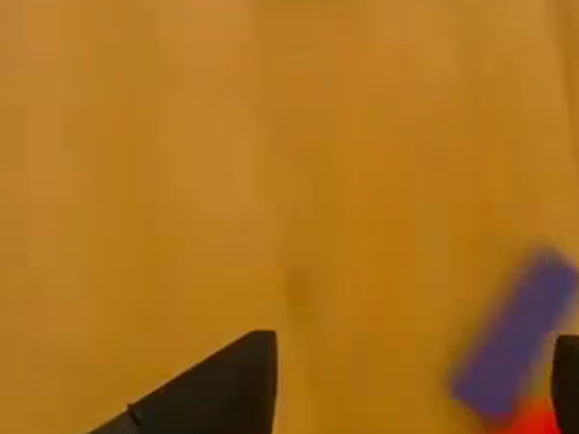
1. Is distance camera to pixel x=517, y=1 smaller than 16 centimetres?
No.
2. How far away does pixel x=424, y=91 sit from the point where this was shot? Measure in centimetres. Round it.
29 centimetres.
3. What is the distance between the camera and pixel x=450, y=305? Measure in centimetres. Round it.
28 centimetres.
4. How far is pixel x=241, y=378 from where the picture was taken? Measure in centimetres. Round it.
8 centimetres.
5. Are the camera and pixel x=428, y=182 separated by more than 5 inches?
Yes.
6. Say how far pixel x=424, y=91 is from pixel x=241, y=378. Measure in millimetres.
231 millimetres.
